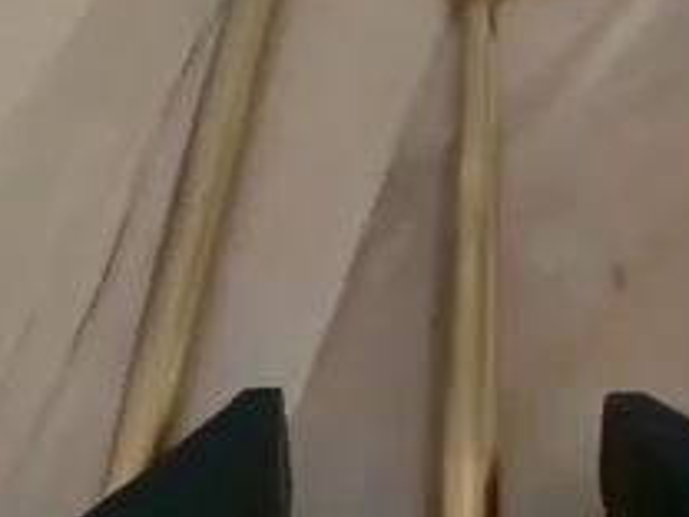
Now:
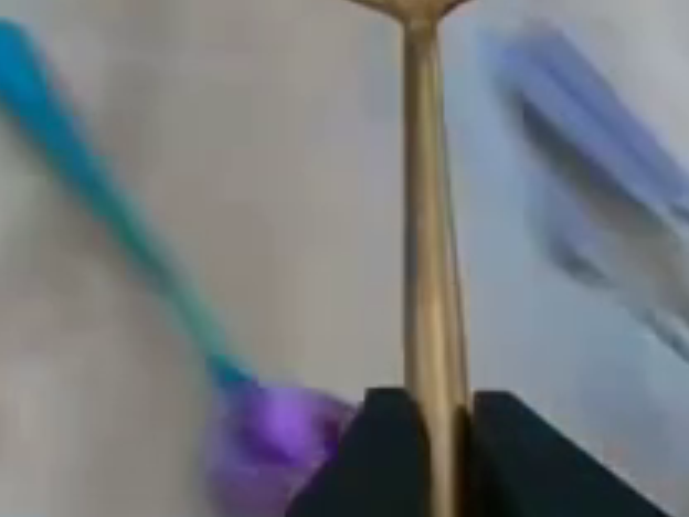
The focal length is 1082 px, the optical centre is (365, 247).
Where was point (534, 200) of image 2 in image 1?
out of view
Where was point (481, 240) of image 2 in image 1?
out of view
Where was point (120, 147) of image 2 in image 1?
out of view
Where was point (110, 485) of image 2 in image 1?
out of view
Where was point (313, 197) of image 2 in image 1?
out of view
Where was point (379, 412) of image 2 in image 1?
on the gripper
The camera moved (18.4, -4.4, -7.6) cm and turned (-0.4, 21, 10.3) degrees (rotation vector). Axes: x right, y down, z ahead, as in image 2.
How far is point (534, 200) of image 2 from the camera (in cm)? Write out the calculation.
Same point in image 1: out of view, so can't triangulate
Estimated depth: about 34.5 cm
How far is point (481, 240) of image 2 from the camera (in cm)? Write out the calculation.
Same point in image 1: out of view, so can't triangulate
Estimated depth: about 32.9 cm
